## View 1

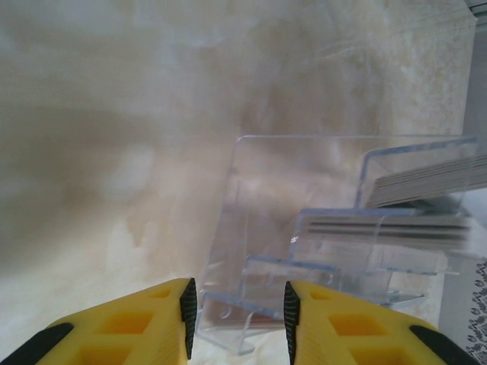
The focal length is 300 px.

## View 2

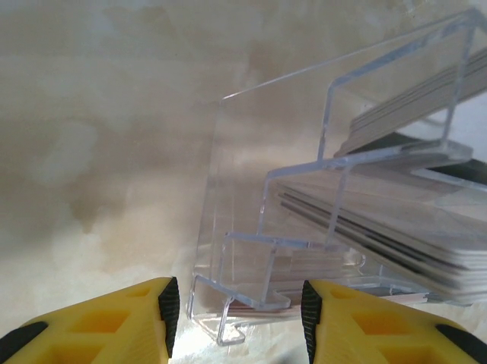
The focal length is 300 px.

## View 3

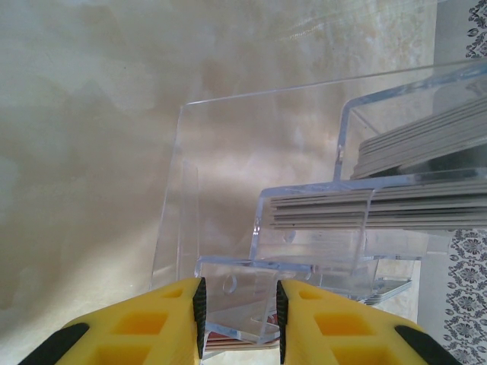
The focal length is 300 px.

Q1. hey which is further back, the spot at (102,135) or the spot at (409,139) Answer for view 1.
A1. The spot at (409,139)

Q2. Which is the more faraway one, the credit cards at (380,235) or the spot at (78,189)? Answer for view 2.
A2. The spot at (78,189)

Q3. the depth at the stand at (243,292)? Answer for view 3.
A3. 0.101m

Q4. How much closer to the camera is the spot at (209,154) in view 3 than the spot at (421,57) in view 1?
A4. 0.198m

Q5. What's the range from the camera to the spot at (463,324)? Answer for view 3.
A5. 0.593m

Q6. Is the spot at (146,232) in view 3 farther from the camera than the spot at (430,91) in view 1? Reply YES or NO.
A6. NO

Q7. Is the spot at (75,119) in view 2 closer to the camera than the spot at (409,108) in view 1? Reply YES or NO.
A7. YES

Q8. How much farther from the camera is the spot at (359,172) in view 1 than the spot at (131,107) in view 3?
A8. 0.151m

